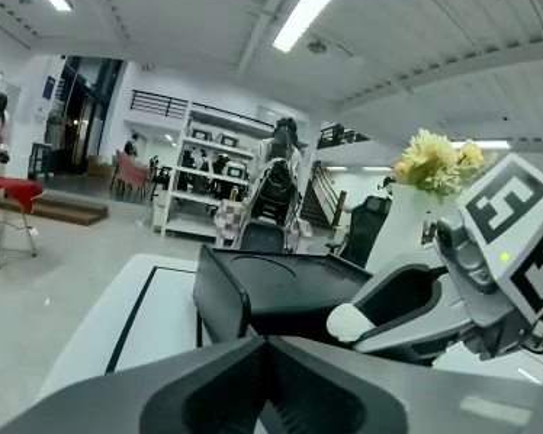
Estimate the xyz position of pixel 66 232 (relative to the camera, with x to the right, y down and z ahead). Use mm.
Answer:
(-2454, 152, 2032)

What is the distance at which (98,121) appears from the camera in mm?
4386

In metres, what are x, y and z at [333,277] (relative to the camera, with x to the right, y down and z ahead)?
(0.089, 0.087, 0.299)

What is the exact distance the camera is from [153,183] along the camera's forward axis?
173.52 inches

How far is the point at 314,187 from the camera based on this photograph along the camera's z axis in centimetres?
521.1

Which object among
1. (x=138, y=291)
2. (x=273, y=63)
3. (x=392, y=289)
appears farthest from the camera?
(x=273, y=63)

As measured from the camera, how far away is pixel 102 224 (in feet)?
8.757

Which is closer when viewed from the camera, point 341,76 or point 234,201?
point 234,201

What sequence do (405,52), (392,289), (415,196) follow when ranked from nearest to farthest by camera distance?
1. (392,289)
2. (415,196)
3. (405,52)

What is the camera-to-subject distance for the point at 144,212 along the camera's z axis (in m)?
3.801

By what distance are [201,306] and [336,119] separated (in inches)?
173.36

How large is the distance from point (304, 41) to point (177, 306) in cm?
318.7

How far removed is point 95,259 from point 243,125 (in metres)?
2.581

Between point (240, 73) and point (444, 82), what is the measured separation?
2851mm

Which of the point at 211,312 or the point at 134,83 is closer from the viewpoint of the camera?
the point at 211,312

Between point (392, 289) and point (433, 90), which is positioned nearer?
point (392, 289)

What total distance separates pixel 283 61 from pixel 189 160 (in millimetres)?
2150

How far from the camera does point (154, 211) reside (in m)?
3.021

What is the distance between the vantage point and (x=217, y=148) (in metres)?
3.068

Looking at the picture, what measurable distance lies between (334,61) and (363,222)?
2.262 m

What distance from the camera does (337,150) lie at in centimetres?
475.5

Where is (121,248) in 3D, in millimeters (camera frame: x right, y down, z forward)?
(-1687, 340, 2152)

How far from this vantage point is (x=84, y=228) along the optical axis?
2.343 m
